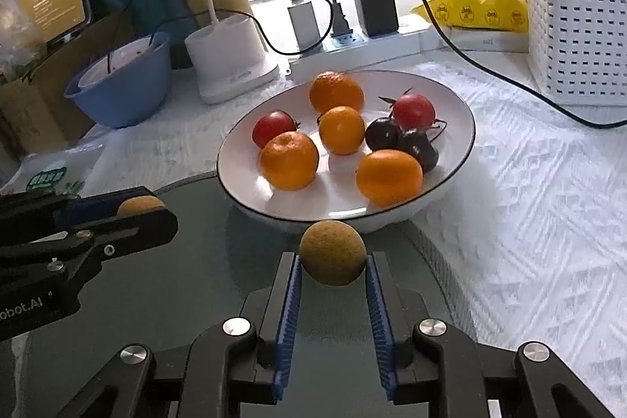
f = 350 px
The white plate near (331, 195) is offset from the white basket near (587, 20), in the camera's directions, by 0.193 meters left, 0.129 meters down and 0.028 meters forward.
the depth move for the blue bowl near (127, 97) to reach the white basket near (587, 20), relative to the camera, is closer
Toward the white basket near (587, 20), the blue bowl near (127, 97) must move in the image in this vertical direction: up.
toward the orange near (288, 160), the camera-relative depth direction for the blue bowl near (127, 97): closer
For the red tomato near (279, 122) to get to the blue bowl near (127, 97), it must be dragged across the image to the left.
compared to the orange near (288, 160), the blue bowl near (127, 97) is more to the left in this shot.
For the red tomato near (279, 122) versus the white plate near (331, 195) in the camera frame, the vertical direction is up.
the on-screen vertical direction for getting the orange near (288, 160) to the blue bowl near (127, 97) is up
